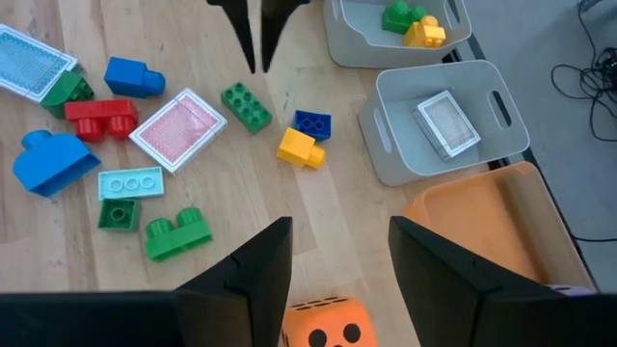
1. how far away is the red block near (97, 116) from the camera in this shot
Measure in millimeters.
The depth is 335 mm.
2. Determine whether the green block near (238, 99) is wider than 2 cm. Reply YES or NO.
YES.
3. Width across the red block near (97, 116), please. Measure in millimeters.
Probably around 44 mm.
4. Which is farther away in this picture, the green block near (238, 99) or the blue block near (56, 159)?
My answer is the green block.
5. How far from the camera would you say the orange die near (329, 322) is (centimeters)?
Its depth is about 28.0 cm.
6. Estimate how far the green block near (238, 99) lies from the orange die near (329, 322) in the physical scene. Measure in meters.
Approximately 0.274 m.
